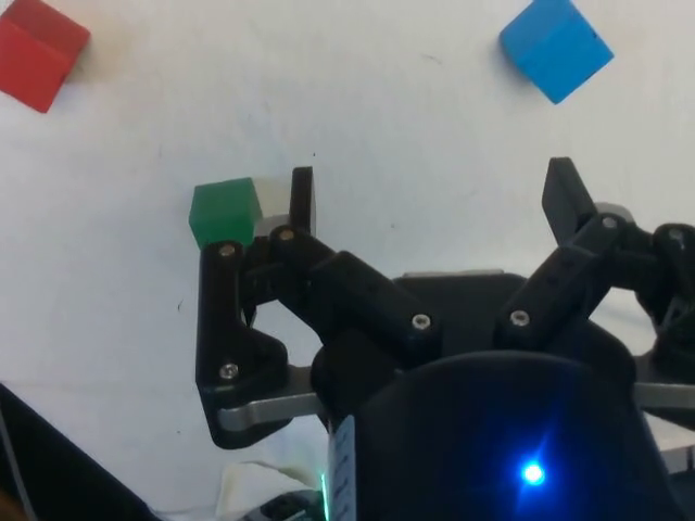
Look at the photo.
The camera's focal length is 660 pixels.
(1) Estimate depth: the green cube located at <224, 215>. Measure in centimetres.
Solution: Close to 52 cm.
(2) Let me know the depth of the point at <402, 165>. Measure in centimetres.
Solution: That's 56 cm.
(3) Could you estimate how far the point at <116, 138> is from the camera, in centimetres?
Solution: I'd say 53 cm.
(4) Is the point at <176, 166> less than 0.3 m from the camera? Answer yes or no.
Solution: no
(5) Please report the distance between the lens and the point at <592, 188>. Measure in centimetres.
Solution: About 58 cm.
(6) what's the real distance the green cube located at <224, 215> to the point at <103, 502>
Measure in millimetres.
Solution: Close to 548 mm.
